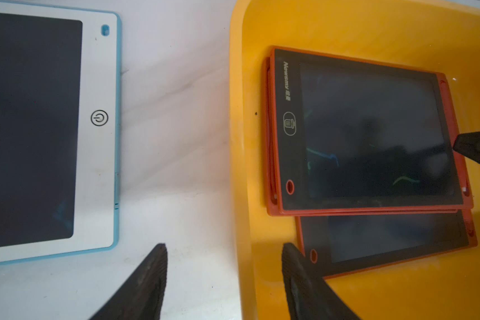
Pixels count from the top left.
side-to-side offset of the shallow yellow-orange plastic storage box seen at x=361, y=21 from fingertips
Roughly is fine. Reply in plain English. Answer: The lateral move that lines the hand up with the shallow yellow-orange plastic storage box seen at x=361, y=21 is 12 cm right.
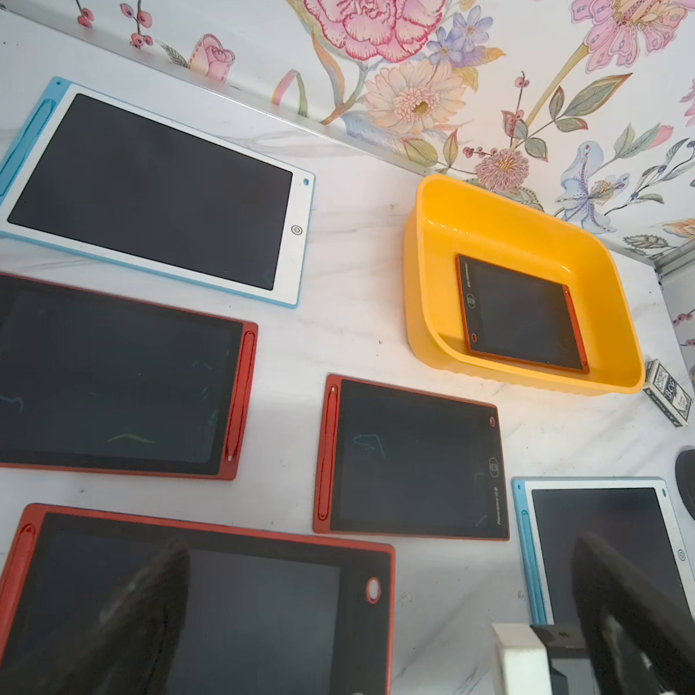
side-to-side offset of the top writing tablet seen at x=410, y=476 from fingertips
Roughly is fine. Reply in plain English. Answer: The lateral move that lines the hand up with the top writing tablet seen at x=410, y=476 is 3 cm right.
